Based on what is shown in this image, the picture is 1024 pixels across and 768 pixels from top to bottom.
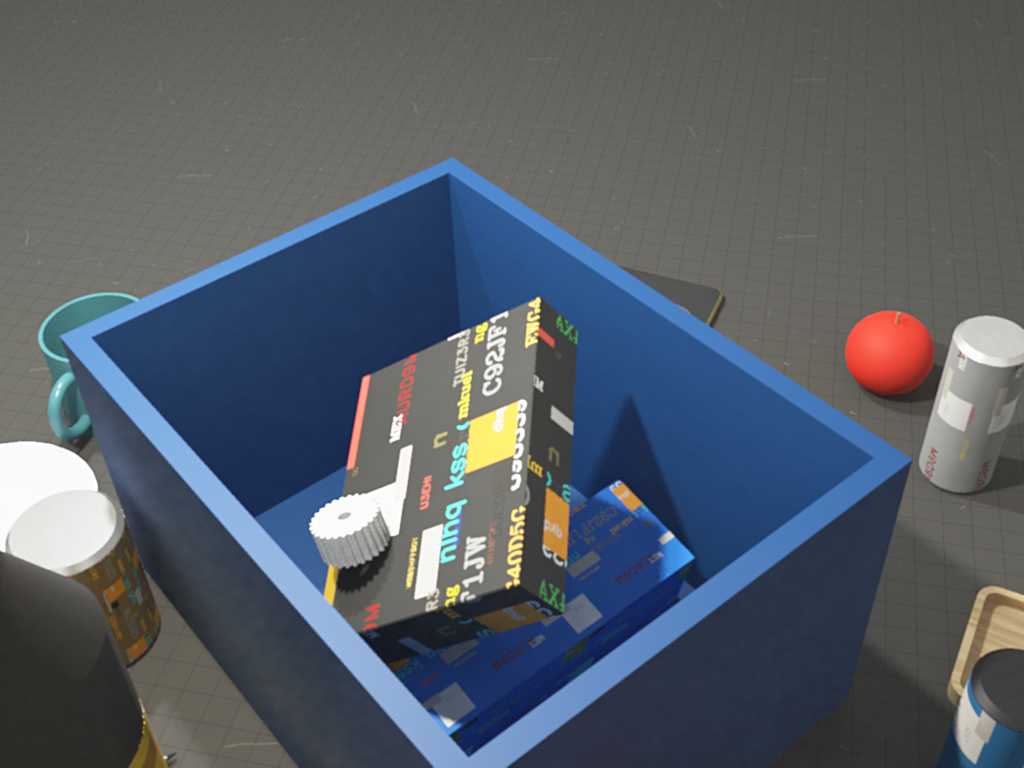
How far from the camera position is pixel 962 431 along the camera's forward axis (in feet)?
2.89

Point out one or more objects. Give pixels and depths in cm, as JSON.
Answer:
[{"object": "gear", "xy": [350, 531], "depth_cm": 67.9}, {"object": "can", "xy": [974, 404], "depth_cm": 86.1}]

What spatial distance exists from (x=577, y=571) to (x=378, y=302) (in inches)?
9.90

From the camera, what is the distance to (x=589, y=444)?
2.904ft

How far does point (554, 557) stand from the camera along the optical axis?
2.143 ft

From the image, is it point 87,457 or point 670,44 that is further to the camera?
point 670,44

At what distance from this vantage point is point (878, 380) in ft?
3.19

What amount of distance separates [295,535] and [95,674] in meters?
0.35

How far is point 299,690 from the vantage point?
66.5 centimetres

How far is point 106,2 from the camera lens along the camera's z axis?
5.240 ft

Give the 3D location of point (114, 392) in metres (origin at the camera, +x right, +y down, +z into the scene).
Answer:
(-0.228, 0.005, 0.706)

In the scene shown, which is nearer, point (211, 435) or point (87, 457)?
point (211, 435)

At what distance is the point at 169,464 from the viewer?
66.5 centimetres

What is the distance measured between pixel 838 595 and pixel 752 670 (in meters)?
0.07

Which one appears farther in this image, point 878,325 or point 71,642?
point 878,325

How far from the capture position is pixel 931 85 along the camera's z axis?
137.4cm

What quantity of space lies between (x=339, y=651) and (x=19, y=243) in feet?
2.60

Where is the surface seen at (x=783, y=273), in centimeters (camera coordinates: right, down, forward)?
(24.9, -10.1, 112.9)
